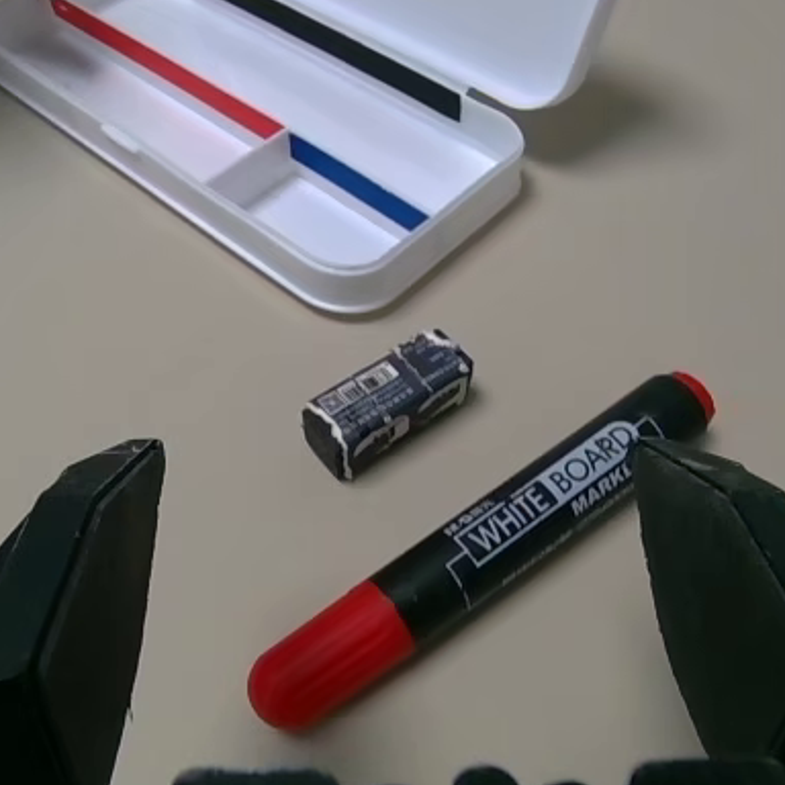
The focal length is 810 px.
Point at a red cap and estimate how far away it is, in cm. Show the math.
Pixel: (334, 657)
Endpoints: (258, 714), (395, 611)
Size in pixels = √((395 − 258)² + (714 − 611)²) = 171 px
Real size ≈ 3.3 cm
Depth = focal length × real size / size in pixels = 810 × 3.3 / 171 = 15.6 cm
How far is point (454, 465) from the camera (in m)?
0.20
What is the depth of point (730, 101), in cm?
26.8
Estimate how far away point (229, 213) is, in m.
0.23
